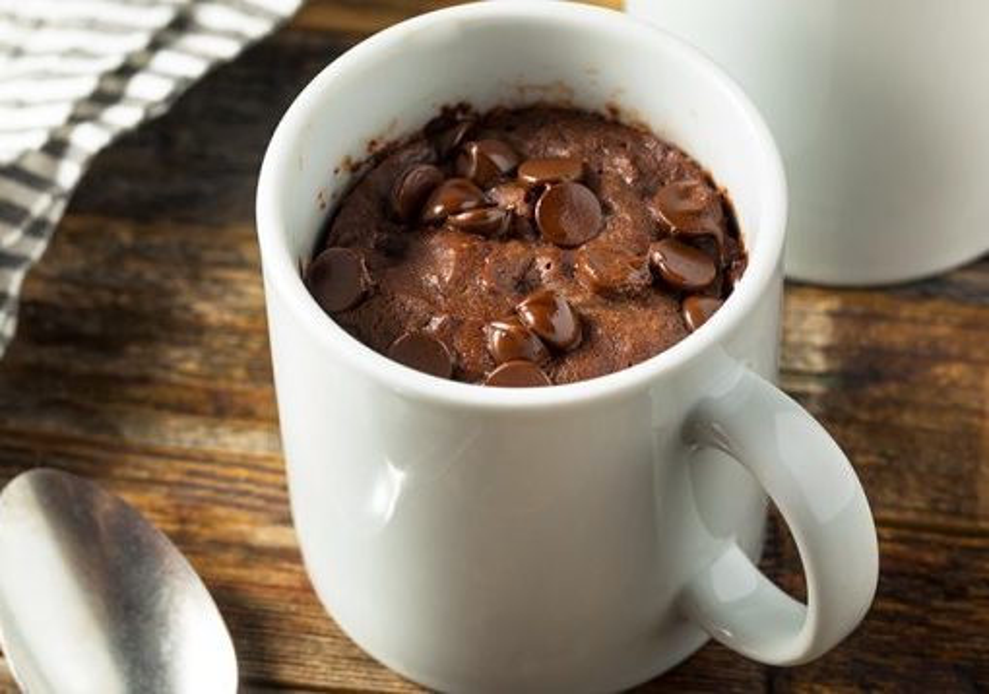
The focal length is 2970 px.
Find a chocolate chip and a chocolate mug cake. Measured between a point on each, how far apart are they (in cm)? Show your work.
Chocolate chip: pixel (613, 270), depth ≈ 49.1 cm
Chocolate mug cake: pixel (526, 247), depth ≈ 49.7 cm
Difference across the image ≈ 1.5 cm
Depth difference = 49.7 - 49.1 = 0.6 cm
Distance = √(difference across the image² + depth difference²) = √(1.5² + 0.6²) = 1.6 cm
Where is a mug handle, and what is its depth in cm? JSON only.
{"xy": [809, 520], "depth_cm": 45.9}
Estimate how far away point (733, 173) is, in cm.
50.0
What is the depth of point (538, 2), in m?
0.509
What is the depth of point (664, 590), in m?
0.498
